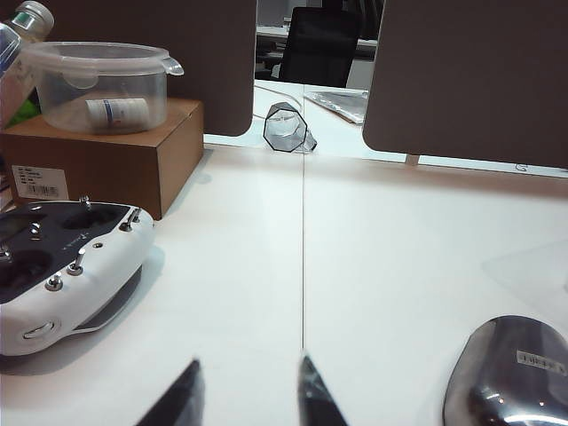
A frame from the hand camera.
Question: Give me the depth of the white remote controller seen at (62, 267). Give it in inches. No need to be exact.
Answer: 12 in

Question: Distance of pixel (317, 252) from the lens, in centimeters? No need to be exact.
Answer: 45 cm

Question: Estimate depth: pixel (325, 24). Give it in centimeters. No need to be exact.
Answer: 231 cm

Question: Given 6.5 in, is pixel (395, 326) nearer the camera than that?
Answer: No

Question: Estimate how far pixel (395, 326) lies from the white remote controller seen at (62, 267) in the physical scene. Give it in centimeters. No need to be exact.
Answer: 27 cm

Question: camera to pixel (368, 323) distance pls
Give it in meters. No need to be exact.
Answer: 0.36 m

